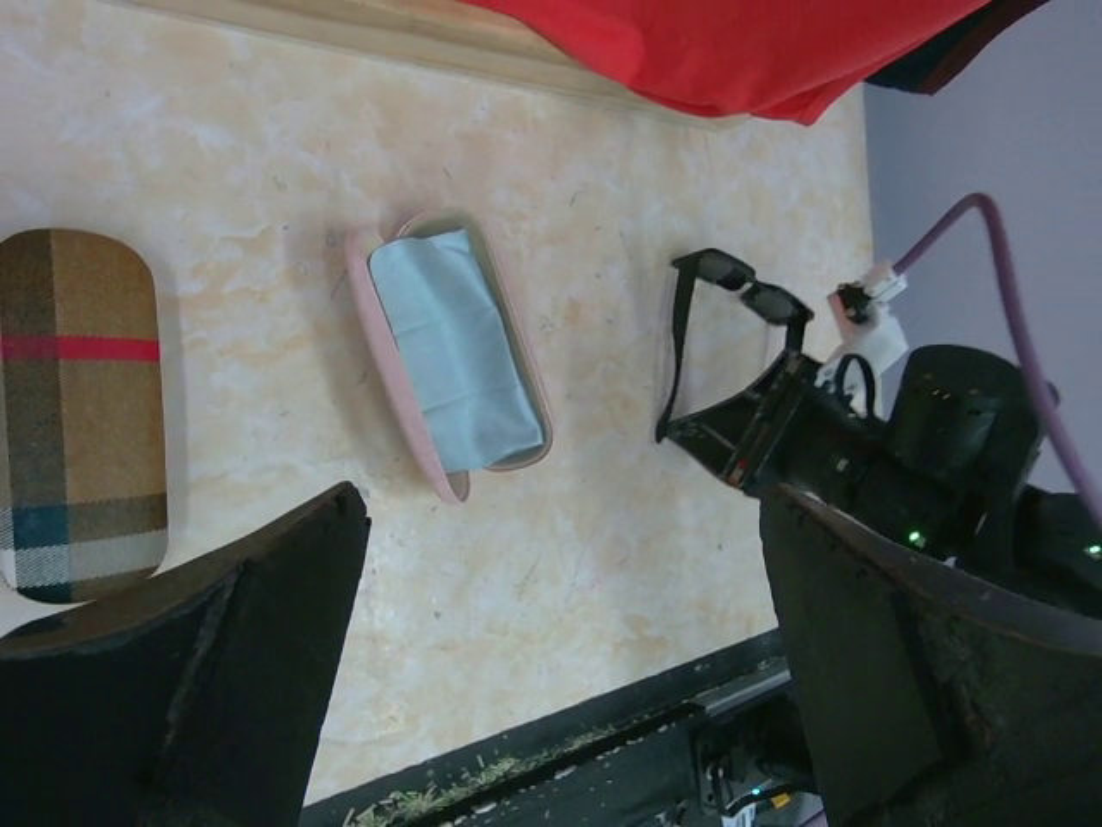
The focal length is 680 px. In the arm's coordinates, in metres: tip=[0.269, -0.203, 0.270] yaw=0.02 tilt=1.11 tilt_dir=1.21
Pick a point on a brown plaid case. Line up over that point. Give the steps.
Brown plaid case: pixel (81, 417)
Spot straight below the gripper: (279, 495)
Gap right in the picture: about -0.089 m
Gap up in the picture: about 0.033 m
Picture right, in the arm's axes = (cos(yaw), sin(yaw)) = (cos(0.02), sin(0.02)) = (1.000, 0.020)
Picture up, in the arm's axes = (-sin(yaw), cos(yaw)) = (-0.020, 1.000)
Move = gap right * picture right + gap up * picture up = -0.089 * (1.000, 0.020) + 0.033 * (-0.020, 1.000) = (-0.090, 0.031) m
Target = tip + move = (0.269, -0.203) + (-0.090, 0.031) = (0.179, -0.172) m
Length of the move = sqrt((-0.090)^2 + 0.031^2) = 0.095 m
Lined up to begin with (within 0.02 m)? 0.095 >= 0.02, so no
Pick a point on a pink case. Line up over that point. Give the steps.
Pink case: pixel (450, 223)
Spot straight below the gripper: (279, 495)
Gap right in the picture: about 0.077 m
Gap up in the picture: about 0.153 m
Picture right, in the arm's axes = (cos(yaw), sin(yaw)) = (cos(0.02), sin(0.02)) = (1.000, 0.020)
Picture up, in the arm's axes = (-sin(yaw), cos(yaw)) = (-0.020, 1.000)
Move = gap right * picture right + gap up * picture up = 0.077 * (1.000, 0.020) + 0.153 * (-0.020, 1.000) = (0.074, 0.155) m
Target = tip + move = (0.269, -0.203) + (0.074, 0.155) = (0.343, -0.048) m
Length of the move = sqrt(0.074^2 + 0.155^2) = 0.172 m
Lined up to begin with (within 0.02 m)? 0.172 >= 0.02, so no
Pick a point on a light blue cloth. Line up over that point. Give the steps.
Light blue cloth: pixel (431, 283)
Spot straight below the gripper: (279, 495)
Gap right in the picture: about 0.073 m
Gap up in the picture: about 0.123 m
Picture right, in the arm's axes = (cos(yaw), sin(yaw)) = (cos(0.02), sin(0.02)) = (1.000, 0.020)
Picture up, in the arm's axes = (-sin(yaw), cos(yaw)) = (-0.020, 1.000)
Move = gap right * picture right + gap up * picture up = 0.073 * (1.000, 0.020) + 0.123 * (-0.020, 1.000) = (0.071, 0.124) m
Target = tip + move = (0.269, -0.203) + (0.071, 0.124) = (0.340, -0.079) m
Length of the move = sqrt(0.071^2 + 0.124^2) = 0.143 m
Lined up to begin with (within 0.02 m)? 0.143 >= 0.02, so no
